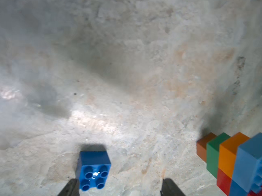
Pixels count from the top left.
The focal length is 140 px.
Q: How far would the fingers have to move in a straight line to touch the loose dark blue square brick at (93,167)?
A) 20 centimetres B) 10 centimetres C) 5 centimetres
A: C
